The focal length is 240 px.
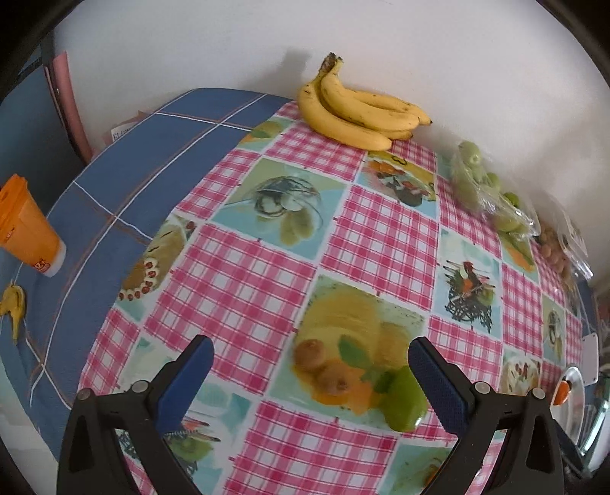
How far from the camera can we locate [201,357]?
91 millimetres

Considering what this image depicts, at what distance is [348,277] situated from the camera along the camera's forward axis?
0.702 feet

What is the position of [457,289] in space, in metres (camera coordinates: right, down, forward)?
(0.167, 0.024, 0.226)

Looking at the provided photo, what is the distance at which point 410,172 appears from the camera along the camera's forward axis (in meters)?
0.309

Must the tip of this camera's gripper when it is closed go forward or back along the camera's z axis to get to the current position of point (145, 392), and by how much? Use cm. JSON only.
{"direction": "back", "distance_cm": 7.2}

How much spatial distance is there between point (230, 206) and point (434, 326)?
244 millimetres

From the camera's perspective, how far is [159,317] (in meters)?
0.173

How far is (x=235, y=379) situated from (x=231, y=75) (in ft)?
1.817

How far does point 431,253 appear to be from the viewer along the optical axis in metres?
0.241

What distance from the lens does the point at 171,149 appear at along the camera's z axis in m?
0.273

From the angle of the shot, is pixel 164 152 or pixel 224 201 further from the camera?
pixel 164 152

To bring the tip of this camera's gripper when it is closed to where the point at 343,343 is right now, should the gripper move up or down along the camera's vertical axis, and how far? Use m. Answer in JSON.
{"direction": "down", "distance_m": 0.028}

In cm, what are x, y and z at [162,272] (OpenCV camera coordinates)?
(-13.9, 0.5, 19.2)

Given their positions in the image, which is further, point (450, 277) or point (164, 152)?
point (164, 152)

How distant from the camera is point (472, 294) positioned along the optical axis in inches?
8.89

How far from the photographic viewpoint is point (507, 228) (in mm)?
267

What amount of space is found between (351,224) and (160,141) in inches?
12.82

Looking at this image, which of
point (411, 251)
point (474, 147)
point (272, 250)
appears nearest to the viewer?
point (272, 250)

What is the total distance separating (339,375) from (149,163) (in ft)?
1.161

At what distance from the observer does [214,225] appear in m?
0.220

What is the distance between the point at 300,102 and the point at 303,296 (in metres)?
0.295

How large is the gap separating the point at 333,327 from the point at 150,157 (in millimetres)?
342

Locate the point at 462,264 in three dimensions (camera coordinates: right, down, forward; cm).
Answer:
(18.8, -0.5, 24.2)

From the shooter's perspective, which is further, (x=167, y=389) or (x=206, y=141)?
(x=206, y=141)

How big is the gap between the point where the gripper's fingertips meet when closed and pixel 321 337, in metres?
0.062

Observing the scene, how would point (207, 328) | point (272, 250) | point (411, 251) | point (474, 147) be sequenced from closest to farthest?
point (207, 328) < point (272, 250) < point (411, 251) < point (474, 147)

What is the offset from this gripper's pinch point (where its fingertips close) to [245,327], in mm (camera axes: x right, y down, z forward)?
(-52, 14, 52)
